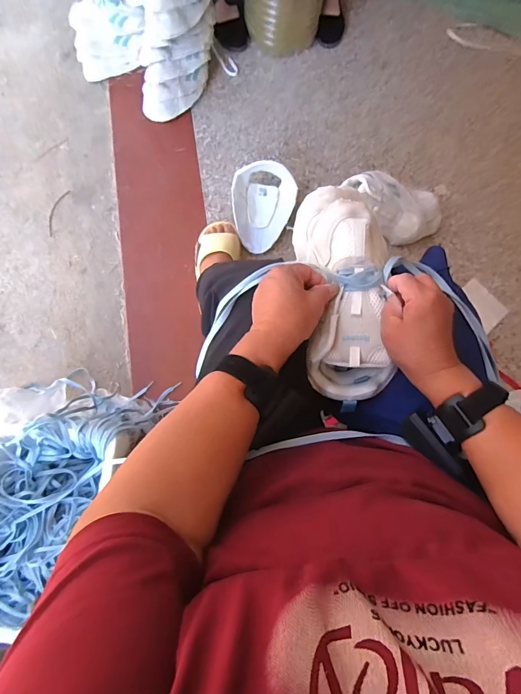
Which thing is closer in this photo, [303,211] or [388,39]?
[303,211]

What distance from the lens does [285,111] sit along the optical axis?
1.018 meters

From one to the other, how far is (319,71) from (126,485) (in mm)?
1201

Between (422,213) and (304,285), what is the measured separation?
64.6 centimetres

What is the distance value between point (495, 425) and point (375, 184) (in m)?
0.688

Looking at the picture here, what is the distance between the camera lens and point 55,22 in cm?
107.3

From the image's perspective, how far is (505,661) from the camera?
0.573 feet

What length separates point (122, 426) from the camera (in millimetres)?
705

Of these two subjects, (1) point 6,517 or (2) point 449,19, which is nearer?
(1) point 6,517

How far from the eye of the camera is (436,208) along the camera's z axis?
91.6 cm

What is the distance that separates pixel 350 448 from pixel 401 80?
1.151 meters

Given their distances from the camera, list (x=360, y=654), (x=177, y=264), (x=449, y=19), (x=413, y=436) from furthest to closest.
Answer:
(x=449, y=19) → (x=177, y=264) → (x=413, y=436) → (x=360, y=654)

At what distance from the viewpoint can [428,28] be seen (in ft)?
3.661

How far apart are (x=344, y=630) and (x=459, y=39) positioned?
4.879ft

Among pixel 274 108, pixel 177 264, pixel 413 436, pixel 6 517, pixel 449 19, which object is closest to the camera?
pixel 413 436

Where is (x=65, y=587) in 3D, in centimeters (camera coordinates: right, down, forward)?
(-10.8, 13.3, 20.9)

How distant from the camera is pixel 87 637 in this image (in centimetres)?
18.0

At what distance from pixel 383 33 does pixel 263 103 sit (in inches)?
17.81

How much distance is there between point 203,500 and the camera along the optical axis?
0.286 meters

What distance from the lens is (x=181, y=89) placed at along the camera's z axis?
0.955 metres

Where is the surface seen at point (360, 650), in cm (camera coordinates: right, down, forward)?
(4.8, 14.6, 18.1)

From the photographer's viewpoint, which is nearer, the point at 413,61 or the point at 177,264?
the point at 177,264

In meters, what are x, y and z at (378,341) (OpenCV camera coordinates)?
(0.125, -0.005, 0.400)
